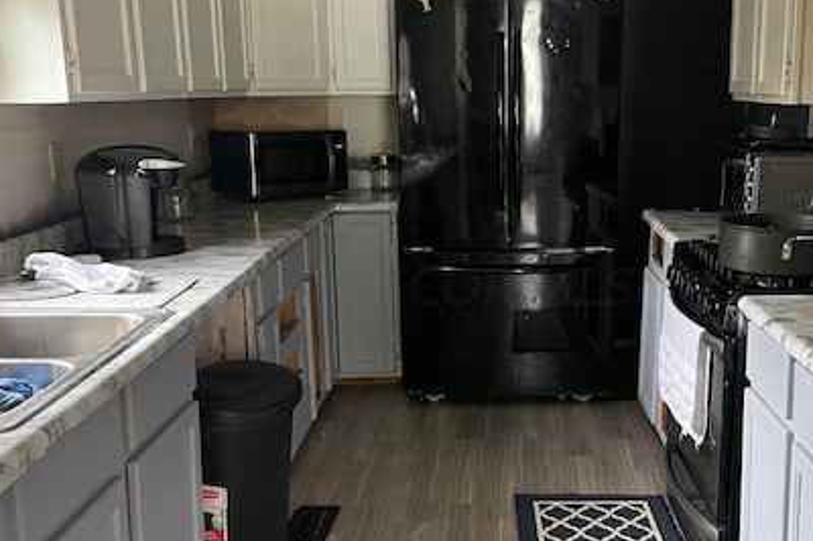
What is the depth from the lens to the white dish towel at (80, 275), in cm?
247.3
